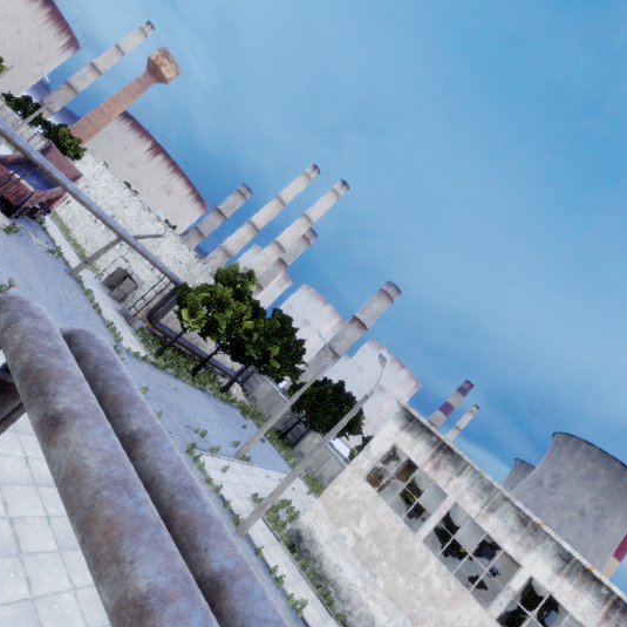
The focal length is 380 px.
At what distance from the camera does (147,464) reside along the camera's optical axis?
4.22 metres

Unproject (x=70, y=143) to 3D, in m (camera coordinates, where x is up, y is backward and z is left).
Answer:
(33.41, -75.40, 47.80)

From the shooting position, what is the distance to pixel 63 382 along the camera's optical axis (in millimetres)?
3884

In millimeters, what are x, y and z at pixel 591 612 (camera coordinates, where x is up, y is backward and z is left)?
(-12714, -15525, -11806)

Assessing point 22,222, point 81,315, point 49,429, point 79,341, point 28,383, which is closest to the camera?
point 49,429

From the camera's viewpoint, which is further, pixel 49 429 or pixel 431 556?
pixel 431 556

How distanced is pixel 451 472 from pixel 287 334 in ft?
70.8

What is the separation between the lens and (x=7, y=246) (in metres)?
23.0

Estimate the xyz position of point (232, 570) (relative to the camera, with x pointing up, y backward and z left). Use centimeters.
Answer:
(-246, -357, 77)

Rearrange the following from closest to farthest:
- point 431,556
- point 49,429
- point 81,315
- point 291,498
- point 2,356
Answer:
1. point 49,429
2. point 2,356
3. point 431,556
4. point 81,315
5. point 291,498

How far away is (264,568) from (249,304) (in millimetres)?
20819

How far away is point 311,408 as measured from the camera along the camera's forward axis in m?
41.7

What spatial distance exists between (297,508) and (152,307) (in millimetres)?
20330

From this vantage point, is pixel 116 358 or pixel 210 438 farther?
pixel 210 438

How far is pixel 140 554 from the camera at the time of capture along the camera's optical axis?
2.83 metres

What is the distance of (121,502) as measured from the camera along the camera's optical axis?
3.10 m

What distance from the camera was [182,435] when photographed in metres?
20.9

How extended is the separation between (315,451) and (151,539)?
15307 mm

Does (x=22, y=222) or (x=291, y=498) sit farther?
(x=22, y=222)

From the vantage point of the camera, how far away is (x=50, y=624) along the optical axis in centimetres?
759

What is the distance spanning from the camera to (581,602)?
620 inches

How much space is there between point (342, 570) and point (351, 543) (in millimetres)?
1276

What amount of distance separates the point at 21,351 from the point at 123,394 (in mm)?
1211
